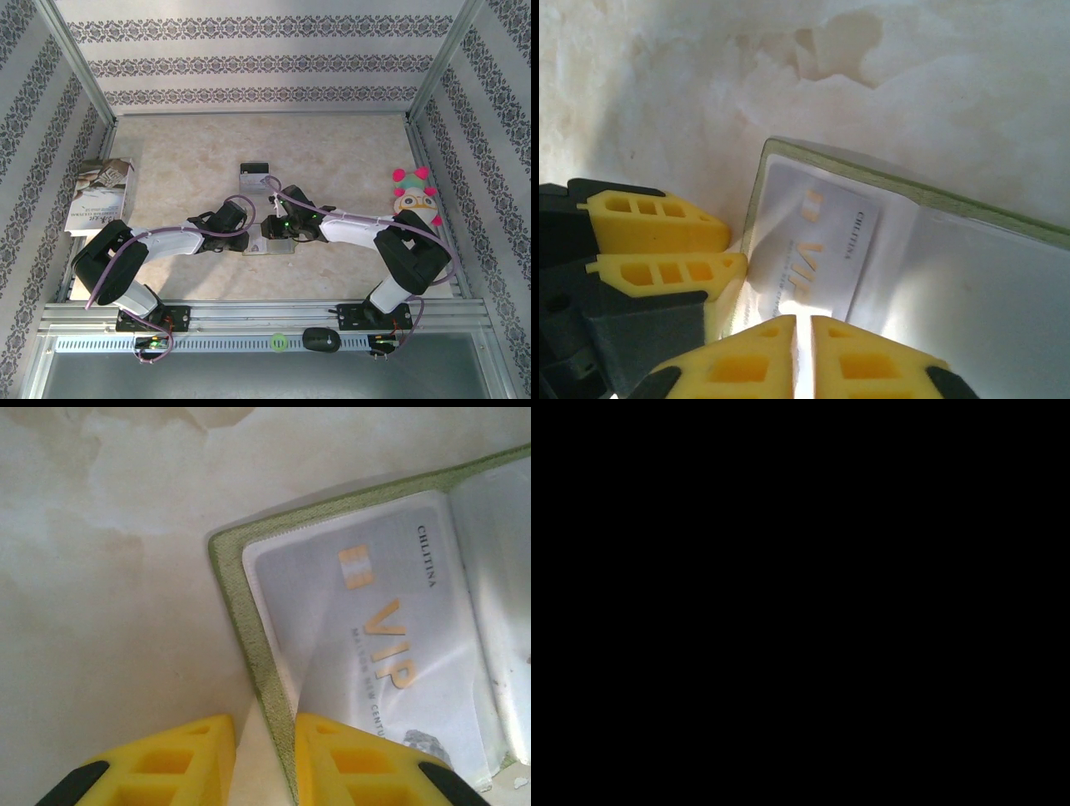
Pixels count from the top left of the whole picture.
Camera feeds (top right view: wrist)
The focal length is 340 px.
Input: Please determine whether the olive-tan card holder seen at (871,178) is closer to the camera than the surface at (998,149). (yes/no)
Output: No.
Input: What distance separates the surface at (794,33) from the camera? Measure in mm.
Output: 142 millimetres.
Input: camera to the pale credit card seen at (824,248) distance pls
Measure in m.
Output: 0.132 metres.
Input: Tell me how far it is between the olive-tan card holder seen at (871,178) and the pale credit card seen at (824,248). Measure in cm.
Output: 3.3 centimetres.
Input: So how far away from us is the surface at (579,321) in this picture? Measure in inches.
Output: 3.9 inches.
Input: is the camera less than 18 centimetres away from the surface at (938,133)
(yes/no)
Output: Yes.
